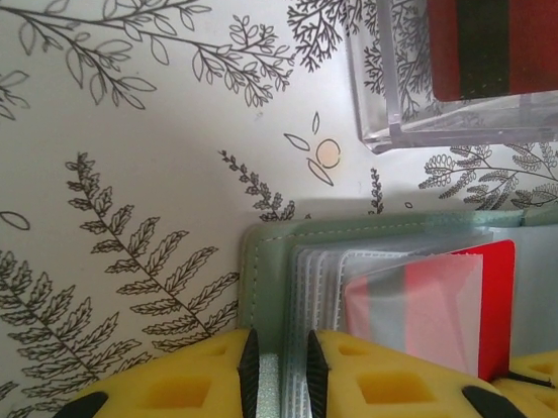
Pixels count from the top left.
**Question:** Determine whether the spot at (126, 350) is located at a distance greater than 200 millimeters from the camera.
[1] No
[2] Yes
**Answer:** [1]

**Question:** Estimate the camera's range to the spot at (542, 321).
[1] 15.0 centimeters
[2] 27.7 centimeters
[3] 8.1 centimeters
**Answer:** [1]

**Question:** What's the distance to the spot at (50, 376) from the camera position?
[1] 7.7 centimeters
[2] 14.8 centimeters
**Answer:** [1]

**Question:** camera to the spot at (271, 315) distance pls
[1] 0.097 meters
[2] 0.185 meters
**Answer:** [1]

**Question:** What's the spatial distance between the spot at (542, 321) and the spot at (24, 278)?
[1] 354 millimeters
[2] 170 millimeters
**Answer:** [2]

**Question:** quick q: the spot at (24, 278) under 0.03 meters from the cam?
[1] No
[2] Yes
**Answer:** [1]

